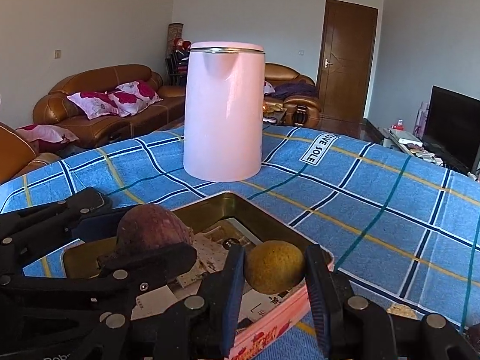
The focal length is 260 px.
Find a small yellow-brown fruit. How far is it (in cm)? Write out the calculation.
Location: (275, 266)
Edge pixels: (274, 240), (274, 294)
Size in the image = 294 − 240 = 54 px
True size ≈ 2.2 cm
Depth = focal length × true size ÷ size in the image = 260 × 2.2 ÷ 54 = 10.6 cm
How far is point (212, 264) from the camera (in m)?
0.253
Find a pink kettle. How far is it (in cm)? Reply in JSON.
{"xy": [225, 80], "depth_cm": 35.3}
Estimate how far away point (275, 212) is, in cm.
34.6
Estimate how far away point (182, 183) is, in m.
0.394
